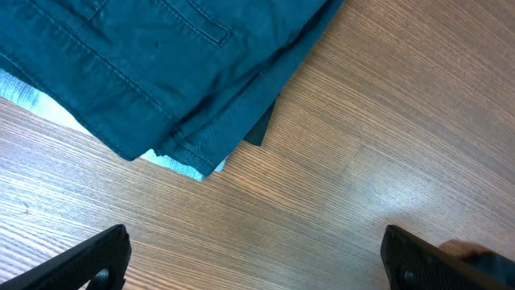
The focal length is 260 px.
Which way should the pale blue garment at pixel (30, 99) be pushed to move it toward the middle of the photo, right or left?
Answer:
right
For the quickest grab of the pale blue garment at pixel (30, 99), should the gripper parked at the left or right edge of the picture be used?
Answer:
left
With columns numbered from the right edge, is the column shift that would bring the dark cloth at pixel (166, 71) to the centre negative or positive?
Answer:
negative
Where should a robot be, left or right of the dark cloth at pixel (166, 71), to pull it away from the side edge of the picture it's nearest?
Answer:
right
